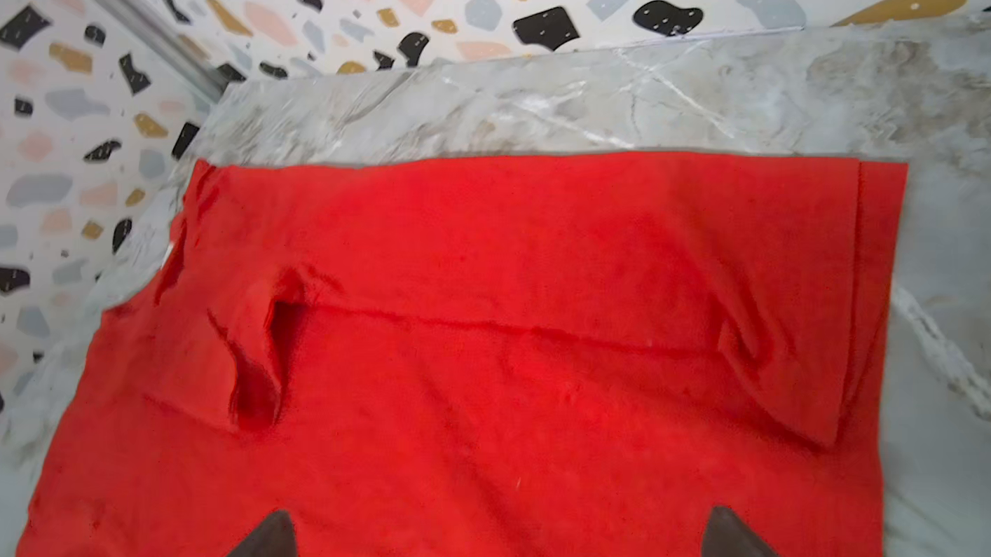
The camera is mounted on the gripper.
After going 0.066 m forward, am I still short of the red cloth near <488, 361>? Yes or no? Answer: Yes.
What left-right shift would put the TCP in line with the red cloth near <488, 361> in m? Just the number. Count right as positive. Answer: -0.004
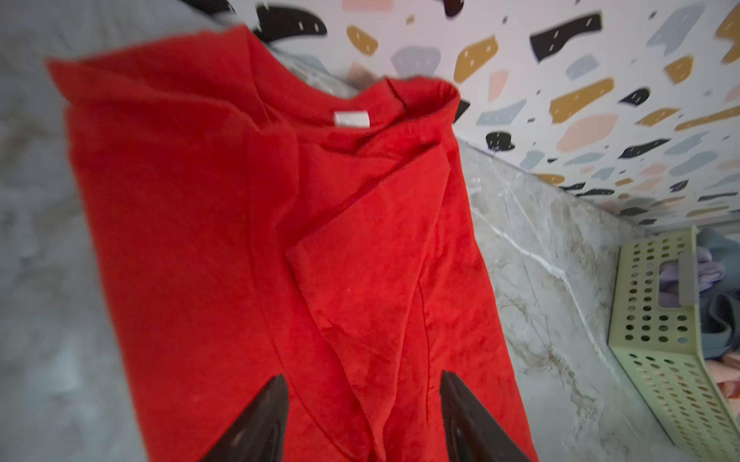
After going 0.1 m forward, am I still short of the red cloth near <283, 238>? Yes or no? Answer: No.
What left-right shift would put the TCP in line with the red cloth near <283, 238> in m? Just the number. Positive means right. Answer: -0.049
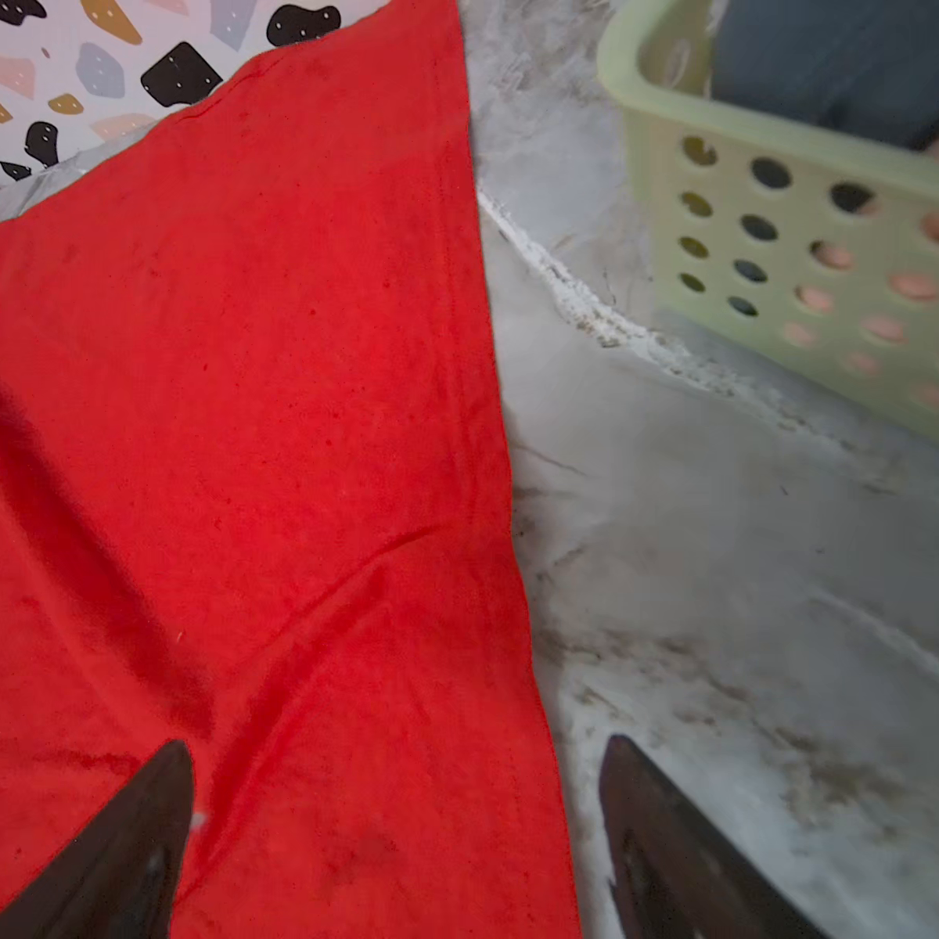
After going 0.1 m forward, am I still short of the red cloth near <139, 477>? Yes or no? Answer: Yes.
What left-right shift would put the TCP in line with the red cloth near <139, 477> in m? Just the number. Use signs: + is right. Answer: -0.122
